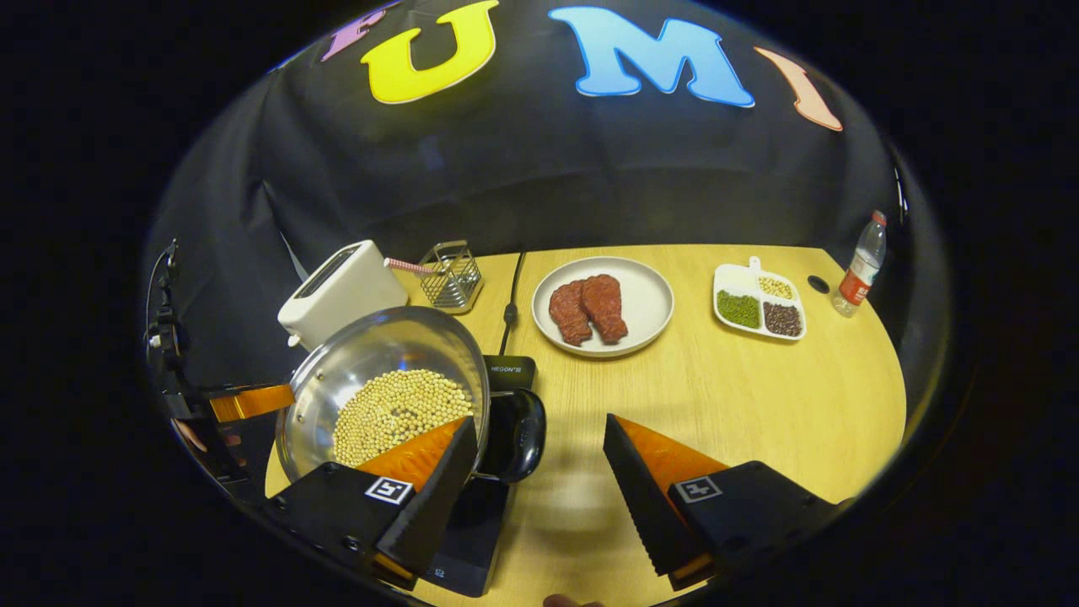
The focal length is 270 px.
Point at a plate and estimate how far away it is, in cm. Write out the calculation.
Location: (646, 287)
Edges: (532, 306), (673, 306)
Apparent size = 673 - 532 = 141 px
Physical size ≈ 20.7 cm
Depth = focal length · physical size / apparent size = 270 · 20.7 / 141 = 39.6 cm
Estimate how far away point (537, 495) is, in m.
0.217
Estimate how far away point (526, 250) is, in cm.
58.1
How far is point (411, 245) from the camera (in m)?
0.589
